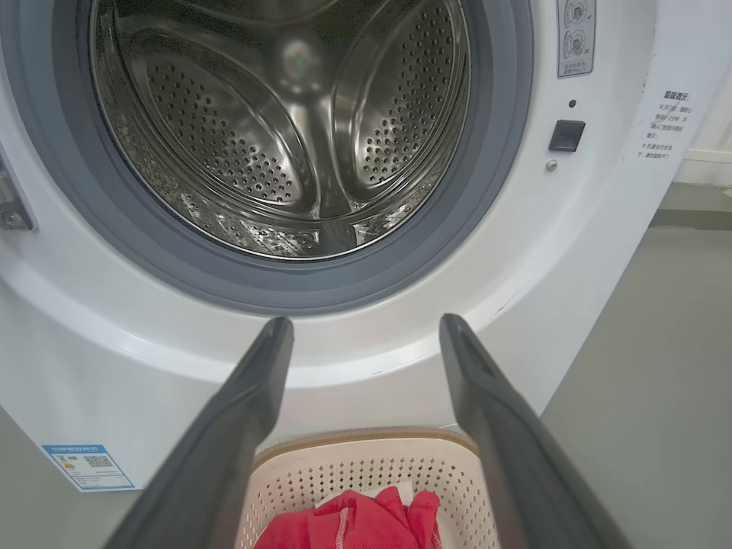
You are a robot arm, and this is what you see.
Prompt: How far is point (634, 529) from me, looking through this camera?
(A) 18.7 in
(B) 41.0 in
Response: (A)

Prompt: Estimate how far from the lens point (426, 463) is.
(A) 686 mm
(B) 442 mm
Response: (B)

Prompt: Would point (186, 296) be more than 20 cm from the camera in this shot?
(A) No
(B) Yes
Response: (B)

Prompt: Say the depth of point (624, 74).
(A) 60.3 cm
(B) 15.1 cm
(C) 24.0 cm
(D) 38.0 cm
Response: (C)

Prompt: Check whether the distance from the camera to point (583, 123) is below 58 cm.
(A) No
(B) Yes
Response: (B)

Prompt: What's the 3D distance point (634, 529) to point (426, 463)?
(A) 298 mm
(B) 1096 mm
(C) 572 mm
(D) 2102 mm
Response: (A)

